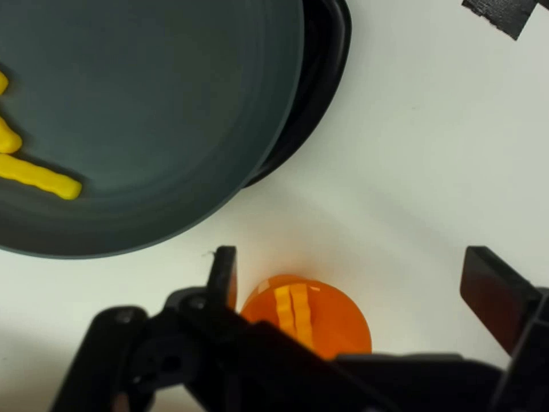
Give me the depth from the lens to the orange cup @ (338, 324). ~8.9 in
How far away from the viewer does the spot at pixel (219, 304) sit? ~4.6 in
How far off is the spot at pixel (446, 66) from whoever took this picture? ~11.9 in
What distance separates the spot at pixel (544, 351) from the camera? ~3.6 in
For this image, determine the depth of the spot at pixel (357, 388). ~3.0 in
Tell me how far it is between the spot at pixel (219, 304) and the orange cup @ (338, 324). ~5.0 in
